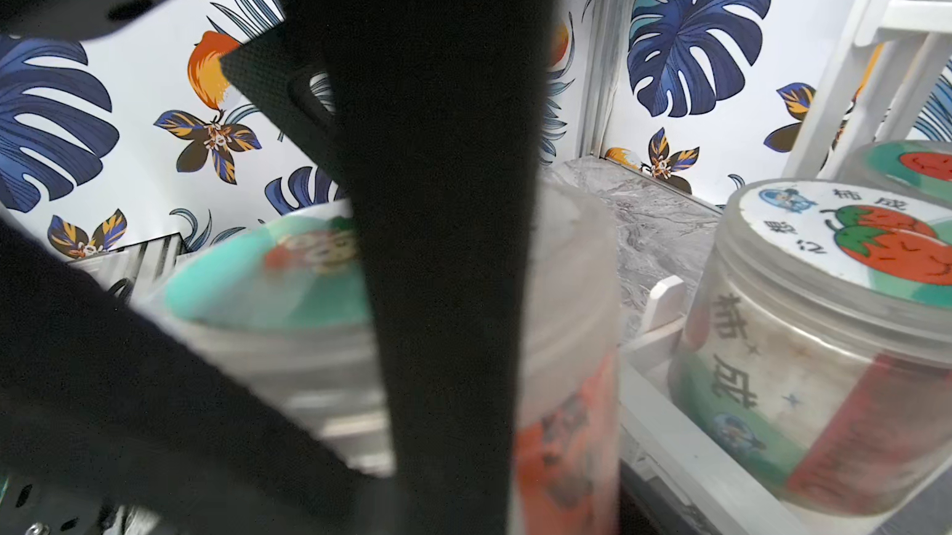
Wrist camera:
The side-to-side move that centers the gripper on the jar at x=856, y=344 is 12.4 centimeters to the right.
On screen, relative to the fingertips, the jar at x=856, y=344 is higher.
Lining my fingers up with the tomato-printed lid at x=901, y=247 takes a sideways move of 14.8 centimeters to the right.
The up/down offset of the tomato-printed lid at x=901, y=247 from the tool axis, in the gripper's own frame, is 3.0 centimeters up.
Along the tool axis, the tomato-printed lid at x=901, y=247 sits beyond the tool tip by 5.4 centimeters.
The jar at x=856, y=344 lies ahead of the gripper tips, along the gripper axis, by 3.3 centimeters.
